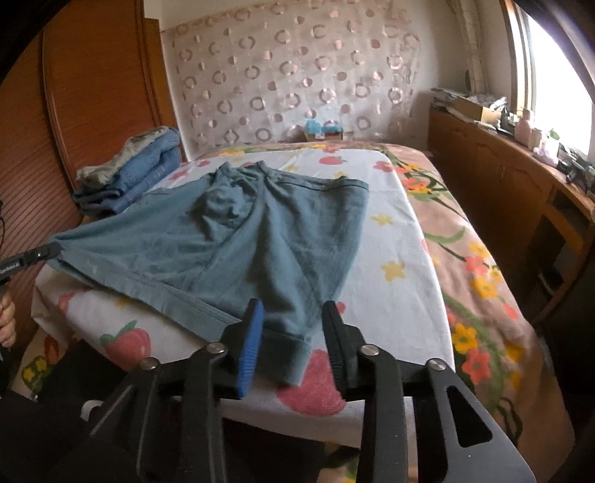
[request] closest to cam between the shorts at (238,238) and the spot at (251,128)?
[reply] The shorts at (238,238).
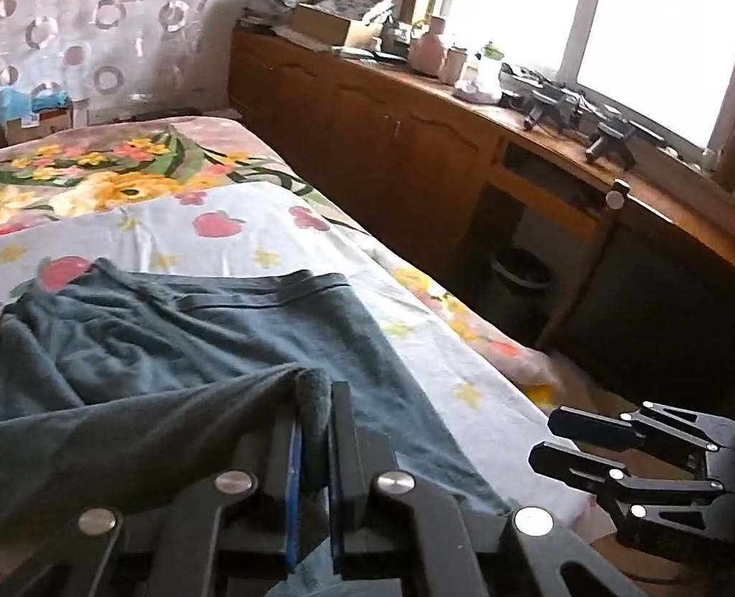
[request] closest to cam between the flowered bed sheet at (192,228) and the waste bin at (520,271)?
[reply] The flowered bed sheet.
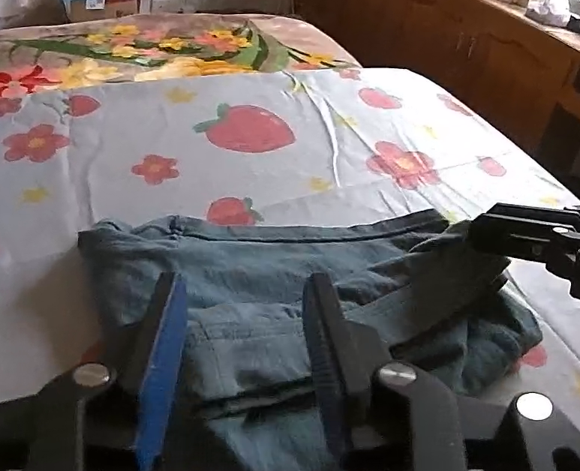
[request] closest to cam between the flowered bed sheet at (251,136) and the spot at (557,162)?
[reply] The flowered bed sheet at (251,136).
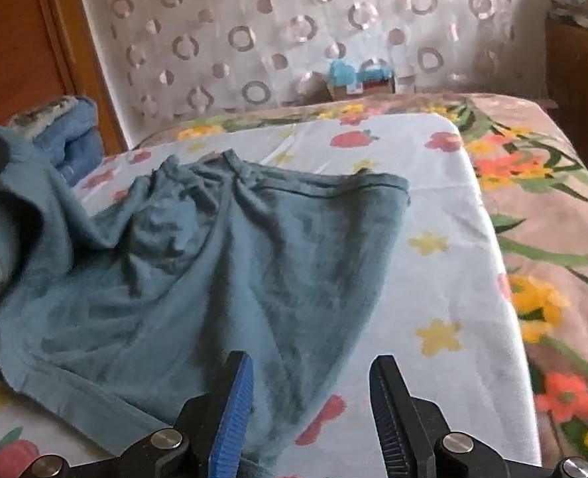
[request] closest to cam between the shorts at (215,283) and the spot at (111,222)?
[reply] The shorts at (215,283).
